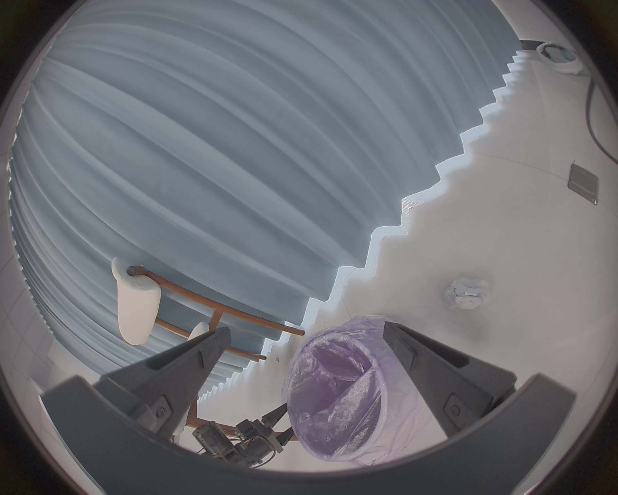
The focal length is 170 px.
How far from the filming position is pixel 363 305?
0.53m

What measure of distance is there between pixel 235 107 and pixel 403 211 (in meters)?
0.66

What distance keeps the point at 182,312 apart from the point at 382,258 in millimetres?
817

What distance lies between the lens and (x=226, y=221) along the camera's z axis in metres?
0.48

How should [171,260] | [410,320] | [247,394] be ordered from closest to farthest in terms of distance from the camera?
1. [410,320]
2. [171,260]
3. [247,394]

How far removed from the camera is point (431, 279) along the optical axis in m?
0.39

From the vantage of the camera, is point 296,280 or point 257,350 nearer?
point 296,280

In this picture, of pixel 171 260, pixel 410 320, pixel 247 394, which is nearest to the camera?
pixel 410 320

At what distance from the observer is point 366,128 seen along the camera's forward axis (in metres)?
0.41

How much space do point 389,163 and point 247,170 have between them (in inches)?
17.10

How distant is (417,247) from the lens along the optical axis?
0.47m

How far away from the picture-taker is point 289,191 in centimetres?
46.5

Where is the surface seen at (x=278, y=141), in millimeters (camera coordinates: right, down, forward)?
(-81, -293, 408)

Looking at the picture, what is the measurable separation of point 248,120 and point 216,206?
0.862ft

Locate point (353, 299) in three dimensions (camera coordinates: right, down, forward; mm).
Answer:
(165, 185, 575)

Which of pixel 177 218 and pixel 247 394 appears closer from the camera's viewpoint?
pixel 177 218

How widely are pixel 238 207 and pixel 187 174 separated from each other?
18.7cm

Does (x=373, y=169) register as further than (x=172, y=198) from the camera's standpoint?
Yes

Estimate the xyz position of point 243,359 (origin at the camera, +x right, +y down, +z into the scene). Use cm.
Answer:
(-37.6, 64.5, 81.7)

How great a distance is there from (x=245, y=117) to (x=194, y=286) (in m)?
0.56

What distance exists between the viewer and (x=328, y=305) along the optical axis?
658mm

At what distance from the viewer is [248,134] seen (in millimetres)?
388

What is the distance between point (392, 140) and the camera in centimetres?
43.2
